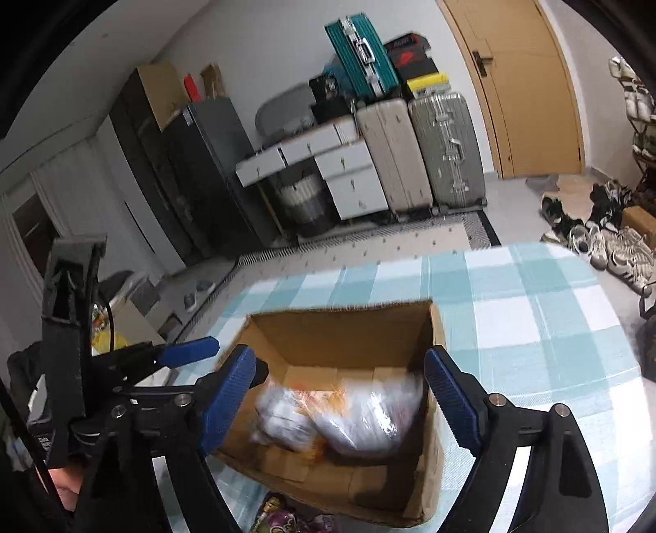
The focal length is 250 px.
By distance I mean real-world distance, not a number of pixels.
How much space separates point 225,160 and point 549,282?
2262 mm

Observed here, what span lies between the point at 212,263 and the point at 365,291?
8.695 ft

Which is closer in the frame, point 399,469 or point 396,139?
point 399,469

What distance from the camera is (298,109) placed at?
1.714 m

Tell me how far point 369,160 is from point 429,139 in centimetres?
43.3

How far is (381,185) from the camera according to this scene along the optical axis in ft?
5.379

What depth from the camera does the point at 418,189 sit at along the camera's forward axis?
1.561 m

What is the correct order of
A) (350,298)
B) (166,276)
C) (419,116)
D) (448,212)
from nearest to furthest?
1. (350,298)
2. (419,116)
3. (448,212)
4. (166,276)

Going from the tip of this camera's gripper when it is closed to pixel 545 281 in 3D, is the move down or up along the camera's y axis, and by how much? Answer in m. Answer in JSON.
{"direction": "up", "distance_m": 0.039}

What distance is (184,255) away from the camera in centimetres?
276.0

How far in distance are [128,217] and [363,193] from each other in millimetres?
3309

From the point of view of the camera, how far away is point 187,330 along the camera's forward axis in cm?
163.6

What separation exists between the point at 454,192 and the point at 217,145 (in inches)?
75.46

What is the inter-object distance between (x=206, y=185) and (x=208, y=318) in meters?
1.194

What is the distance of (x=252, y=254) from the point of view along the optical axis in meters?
2.295

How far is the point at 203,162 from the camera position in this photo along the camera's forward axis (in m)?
1.766

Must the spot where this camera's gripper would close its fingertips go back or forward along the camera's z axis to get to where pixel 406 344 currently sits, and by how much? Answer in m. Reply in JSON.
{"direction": "forward", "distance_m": 0.114}

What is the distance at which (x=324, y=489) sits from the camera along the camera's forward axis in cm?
18.7

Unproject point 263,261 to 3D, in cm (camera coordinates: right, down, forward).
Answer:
(-65.0, -18.0, 206.8)

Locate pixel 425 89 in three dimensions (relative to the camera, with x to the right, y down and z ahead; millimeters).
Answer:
(556, -1246, 1192)

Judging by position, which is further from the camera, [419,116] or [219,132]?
[219,132]

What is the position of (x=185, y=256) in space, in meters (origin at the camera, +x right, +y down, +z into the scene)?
(-1.964, -0.334, 2.775)

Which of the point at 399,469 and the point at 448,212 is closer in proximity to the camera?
the point at 399,469

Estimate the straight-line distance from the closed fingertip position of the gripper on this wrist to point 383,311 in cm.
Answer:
10.1

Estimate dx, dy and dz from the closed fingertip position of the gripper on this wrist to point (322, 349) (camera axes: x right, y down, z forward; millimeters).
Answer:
(-21, 41, 157)

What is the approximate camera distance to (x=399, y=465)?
18.8 centimetres

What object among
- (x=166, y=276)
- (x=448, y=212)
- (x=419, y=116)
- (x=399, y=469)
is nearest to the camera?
(x=399, y=469)
